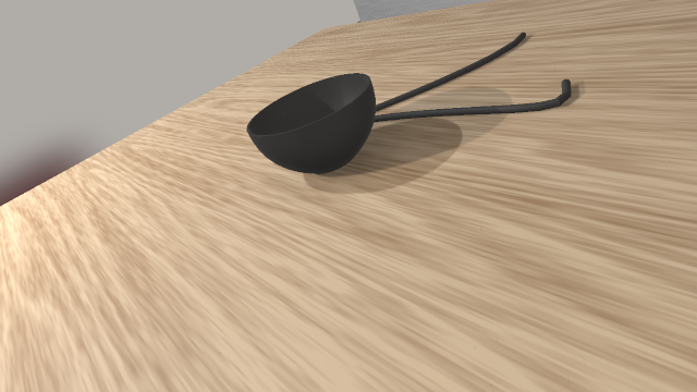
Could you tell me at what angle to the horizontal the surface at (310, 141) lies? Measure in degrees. About 82°
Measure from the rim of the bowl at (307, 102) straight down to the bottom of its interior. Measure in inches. About 1.9 inches
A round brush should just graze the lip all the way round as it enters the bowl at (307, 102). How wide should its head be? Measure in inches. About 4.1 inches
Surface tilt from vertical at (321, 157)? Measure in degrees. About 31°
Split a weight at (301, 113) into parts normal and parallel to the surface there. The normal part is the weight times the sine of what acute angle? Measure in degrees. About 18°
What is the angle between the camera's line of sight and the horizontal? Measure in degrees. About 28°
